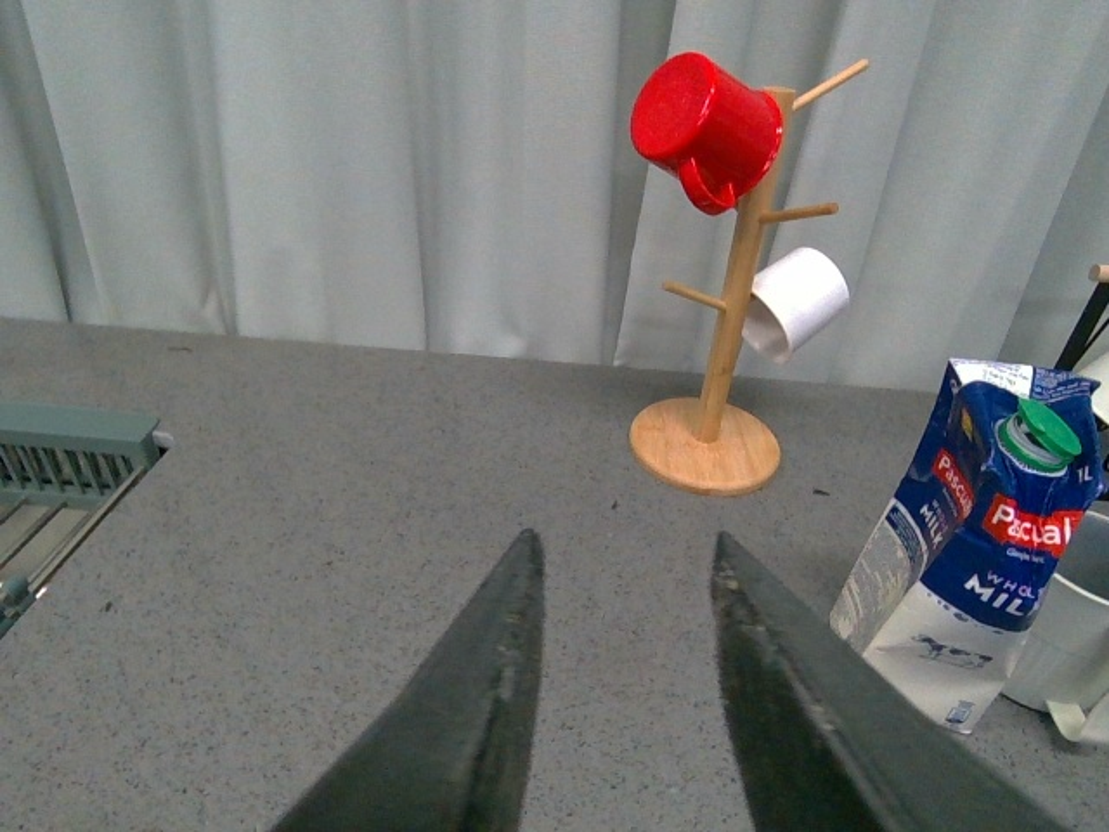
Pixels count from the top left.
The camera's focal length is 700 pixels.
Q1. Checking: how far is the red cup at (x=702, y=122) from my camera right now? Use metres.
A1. 0.397 m

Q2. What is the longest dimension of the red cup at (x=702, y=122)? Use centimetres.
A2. 9.4 cm

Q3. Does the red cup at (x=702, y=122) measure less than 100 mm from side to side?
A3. yes

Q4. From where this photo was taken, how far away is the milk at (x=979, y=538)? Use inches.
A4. 12.1 in

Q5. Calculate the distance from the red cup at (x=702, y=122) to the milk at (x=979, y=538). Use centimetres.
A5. 26.4 cm

